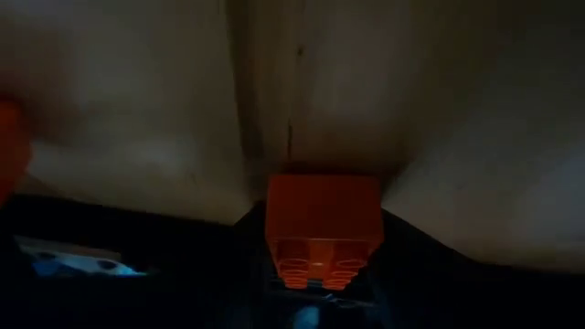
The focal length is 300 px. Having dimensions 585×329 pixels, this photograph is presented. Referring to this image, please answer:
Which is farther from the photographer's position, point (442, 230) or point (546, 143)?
point (442, 230)

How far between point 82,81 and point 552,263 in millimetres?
194

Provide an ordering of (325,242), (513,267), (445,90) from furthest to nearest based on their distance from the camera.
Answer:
1. (513,267)
2. (325,242)
3. (445,90)

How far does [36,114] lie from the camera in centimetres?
8.2

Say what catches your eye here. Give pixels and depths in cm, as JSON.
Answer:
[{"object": "small orange-red studded brick", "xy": [322, 219], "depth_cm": 8.0}]

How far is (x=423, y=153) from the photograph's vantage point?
0.076m

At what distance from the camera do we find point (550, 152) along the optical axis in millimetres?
70

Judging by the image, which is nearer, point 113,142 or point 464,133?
point 464,133

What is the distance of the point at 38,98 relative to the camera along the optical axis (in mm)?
76

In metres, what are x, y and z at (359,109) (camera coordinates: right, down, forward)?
(0.014, -0.013, 0.066)

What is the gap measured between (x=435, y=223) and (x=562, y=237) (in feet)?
0.154

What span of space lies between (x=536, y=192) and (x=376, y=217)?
0.050m

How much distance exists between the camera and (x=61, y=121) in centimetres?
8.4

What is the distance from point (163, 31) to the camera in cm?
5.5

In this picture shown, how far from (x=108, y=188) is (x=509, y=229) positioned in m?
0.159

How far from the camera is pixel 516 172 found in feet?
0.259

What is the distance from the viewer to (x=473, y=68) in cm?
5.3

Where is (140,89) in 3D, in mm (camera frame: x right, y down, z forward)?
(-36, -18, 68)
